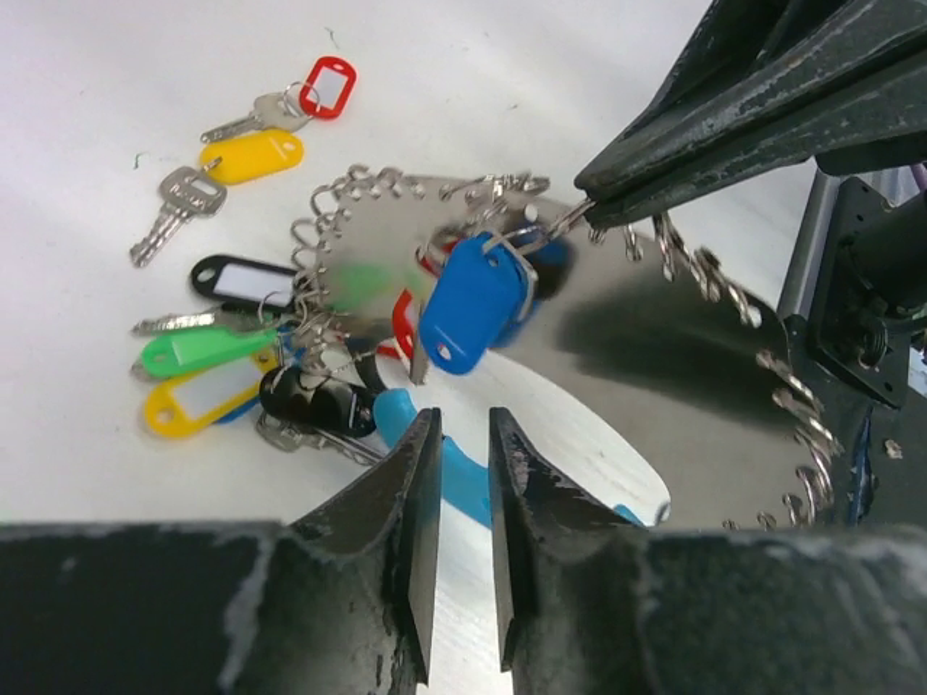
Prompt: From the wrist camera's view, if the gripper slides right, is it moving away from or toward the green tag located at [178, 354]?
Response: Away from.

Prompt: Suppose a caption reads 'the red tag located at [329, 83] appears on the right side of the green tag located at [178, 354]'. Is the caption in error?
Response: No.

